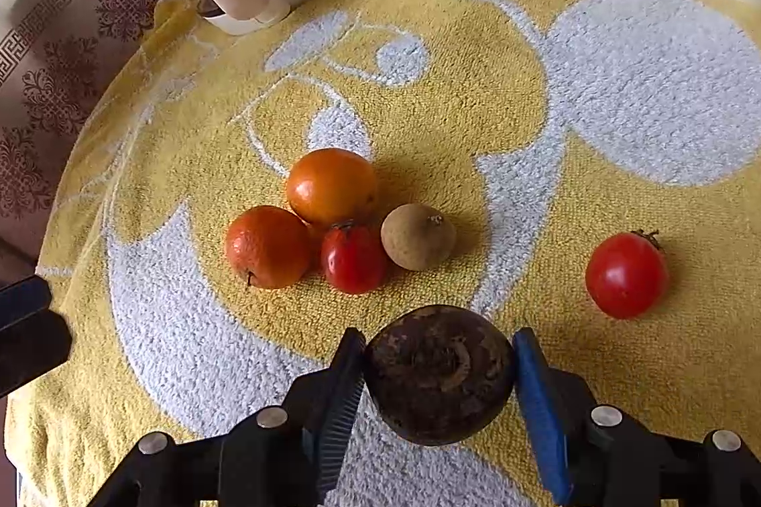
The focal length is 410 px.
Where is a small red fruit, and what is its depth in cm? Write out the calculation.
Location: (354, 259)
Edge pixels: (339, 226), (367, 292)
Apparent size = √((367 - 339)² + (292 - 226)²) = 72 px
True size ≈ 2.9 cm
Depth = focal length · true size / apparent size = 410 · 2.9 / 72 = 16.5 cm
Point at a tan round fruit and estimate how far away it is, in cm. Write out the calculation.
Location: (418, 237)
Edge pixels: (384, 219), (450, 256)
Apparent size = √((450 - 384)² + (256 - 219)²) = 76 px
True size ≈ 3.0 cm
Depth = focal length · true size / apparent size = 410 · 3.0 / 76 = 16.2 cm
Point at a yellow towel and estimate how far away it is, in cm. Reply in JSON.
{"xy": [741, 266], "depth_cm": 13.5}
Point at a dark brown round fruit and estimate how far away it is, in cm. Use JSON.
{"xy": [440, 375], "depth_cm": 10.6}
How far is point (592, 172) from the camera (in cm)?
17.0
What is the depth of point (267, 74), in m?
0.262
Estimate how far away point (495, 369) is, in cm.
10.8
